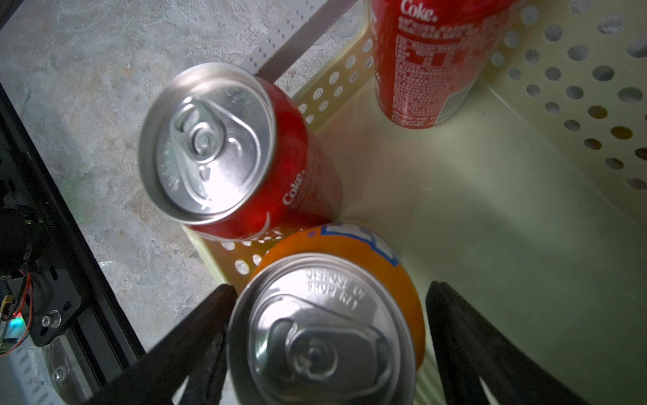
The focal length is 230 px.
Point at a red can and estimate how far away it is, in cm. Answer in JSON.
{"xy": [239, 174], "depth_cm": 8.1}
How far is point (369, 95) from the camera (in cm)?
18.9
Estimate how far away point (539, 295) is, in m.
0.15
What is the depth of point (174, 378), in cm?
5.6
